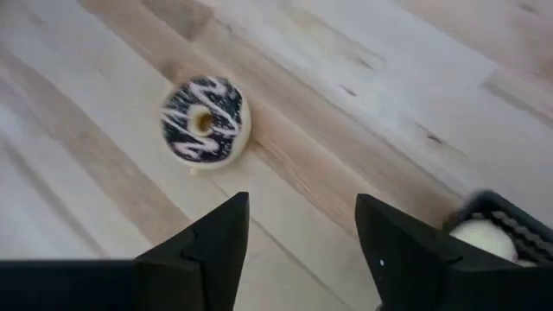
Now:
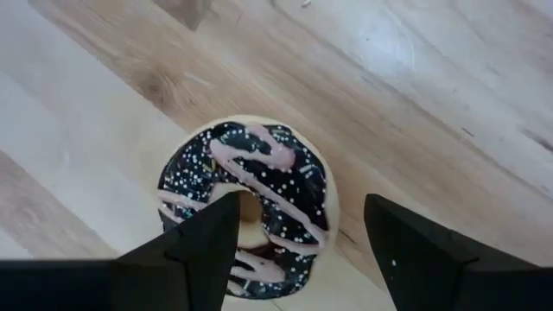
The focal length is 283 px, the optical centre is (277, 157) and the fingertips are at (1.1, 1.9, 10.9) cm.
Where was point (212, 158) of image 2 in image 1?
[190, 91]
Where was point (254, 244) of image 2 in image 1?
[206, 134]
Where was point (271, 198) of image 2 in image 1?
[215, 108]
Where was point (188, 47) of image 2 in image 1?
[188, 51]
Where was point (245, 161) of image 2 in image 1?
[205, 91]
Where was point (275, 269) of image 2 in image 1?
[214, 143]
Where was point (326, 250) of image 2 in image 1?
[240, 135]
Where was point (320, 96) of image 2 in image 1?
[249, 72]
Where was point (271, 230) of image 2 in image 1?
[214, 124]
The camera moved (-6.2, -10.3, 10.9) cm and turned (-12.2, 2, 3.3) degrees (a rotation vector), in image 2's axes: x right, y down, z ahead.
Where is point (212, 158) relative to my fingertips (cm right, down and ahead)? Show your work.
Same point in image 1: (190, 91)
Lens distortion: small
With the camera's turn undone = (190, 91) rotated by (12.2, -2, -3.3) degrees = (166, 28)
Parallax in y = 28 - 158 = -130 px
Pixels from centre = 28 - 157 = -129 px
Depth = (focal length * move down - pixels from centre * move ahead) / parallax = (283 * (-10.3) - (-129) * 10.9) / (-130) = (-2914.9 - (-1406.1)) / (-130) = -1508.8 / (-130) = 11.6 cm
Right of the camera = (x - centre x) * depth / focal length = (212 - 277) * 11.6 / 283 = -2.7 cm
Down from the camera = (y - centre y) * depth / focal length = (158 - 157) * 11.6 / 283 = 0.0 cm
From the fingertips = (right, down, depth) - fingertips = (-2.7, 0.0, 11.6) - (1.1, 1.9, 10.9) = (-3.8, -1.9, 0.7) cm
Between the fingers? maybe
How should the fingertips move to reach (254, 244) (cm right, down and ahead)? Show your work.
Same point in image 1: (206, 134)
Lens distortion: small
With the camera's turn undone = (206, 134) rotated by (12.2, -2, -3.3) degrees = (189, 76)
Parallax in y = 76 - 244 = -168 px
Pixels from centre = 76 - 157 = -81 px
Depth = (focal length * move down - pixels from centre * move ahead) / parallax = (283 * (-10.3) - (-81) * 10.9) / (-168) = (-2914.9 - (-882.9)) / (-168) = -2032 / (-168) = 12.1 cm
Right of the camera = (x - centre x) * depth / focal length = (254 - 277) * 12.1 / 283 = -1.0 cm
Down from the camera = (y - centre y) * depth / focal length = (244 - 157) * 12.1 / 283 = 3.7 cm
From the fingertips = (right, down, depth) - fingertips = (-1.0, 3.7, 12.1) - (1.1, 1.9, 10.9) = (-2.1, 1.8, 1.2) cm
Between the fingers? no
